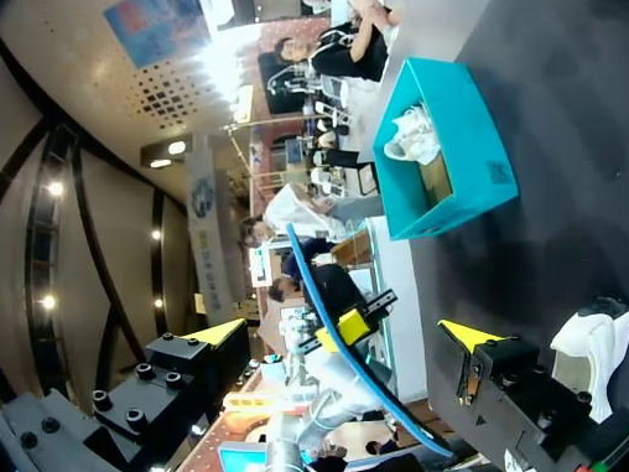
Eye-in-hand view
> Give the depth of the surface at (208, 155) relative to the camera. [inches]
The camera is 235.5 in from the surface at (208, 155).
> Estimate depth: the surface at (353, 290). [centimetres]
Depth: 32.7 cm.
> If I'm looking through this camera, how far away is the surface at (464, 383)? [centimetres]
The depth is 7.2 cm.
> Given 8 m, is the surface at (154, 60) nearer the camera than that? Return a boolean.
True
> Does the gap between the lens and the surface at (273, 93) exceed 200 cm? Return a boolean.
True
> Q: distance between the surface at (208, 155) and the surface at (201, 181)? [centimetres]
About 68.3 cm.
